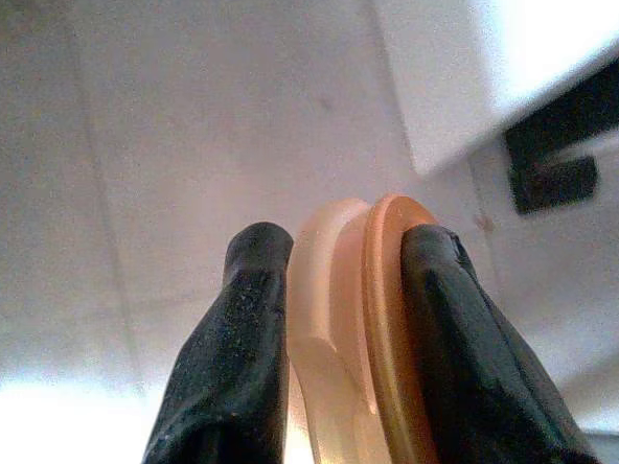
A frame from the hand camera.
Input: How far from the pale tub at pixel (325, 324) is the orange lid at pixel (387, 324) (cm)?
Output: 1.1 cm
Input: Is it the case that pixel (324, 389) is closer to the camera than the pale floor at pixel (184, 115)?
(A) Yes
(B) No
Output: A
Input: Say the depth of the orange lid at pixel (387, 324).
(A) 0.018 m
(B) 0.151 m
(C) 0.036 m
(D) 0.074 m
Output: D
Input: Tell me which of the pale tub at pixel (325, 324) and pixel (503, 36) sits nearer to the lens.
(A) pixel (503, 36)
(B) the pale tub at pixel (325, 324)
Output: B
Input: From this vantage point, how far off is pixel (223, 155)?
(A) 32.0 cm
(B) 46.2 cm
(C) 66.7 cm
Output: C
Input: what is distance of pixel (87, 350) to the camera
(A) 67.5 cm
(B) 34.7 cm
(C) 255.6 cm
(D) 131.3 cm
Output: A
